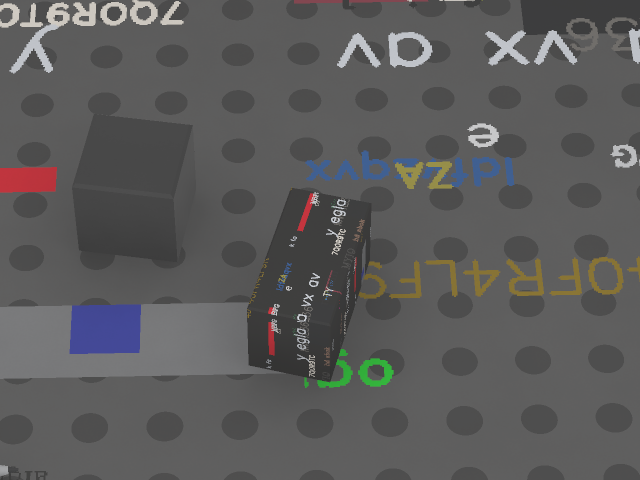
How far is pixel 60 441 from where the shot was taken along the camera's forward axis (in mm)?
977

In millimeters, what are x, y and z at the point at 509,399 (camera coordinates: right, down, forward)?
(78, 66, 991)

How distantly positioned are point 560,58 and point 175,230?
217mm

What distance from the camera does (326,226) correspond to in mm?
1002

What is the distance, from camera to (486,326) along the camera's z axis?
40.03 inches

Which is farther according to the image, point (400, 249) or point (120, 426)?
point (400, 249)

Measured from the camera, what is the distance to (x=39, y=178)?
1.07 meters

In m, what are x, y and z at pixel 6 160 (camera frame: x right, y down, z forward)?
(-0.141, -0.036, 1.079)

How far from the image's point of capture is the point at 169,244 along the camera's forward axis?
103.0 cm

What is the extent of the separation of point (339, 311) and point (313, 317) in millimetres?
17

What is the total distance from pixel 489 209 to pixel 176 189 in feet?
0.47

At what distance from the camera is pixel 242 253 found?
1043mm

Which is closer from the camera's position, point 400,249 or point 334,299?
point 334,299

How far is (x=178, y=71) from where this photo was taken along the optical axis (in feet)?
3.66

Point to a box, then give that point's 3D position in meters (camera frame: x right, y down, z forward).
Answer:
[309, 284], at (-0.004, 0.018, 0.981)

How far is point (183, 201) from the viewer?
1034 millimetres

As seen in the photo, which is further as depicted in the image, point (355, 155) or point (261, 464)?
point (355, 155)
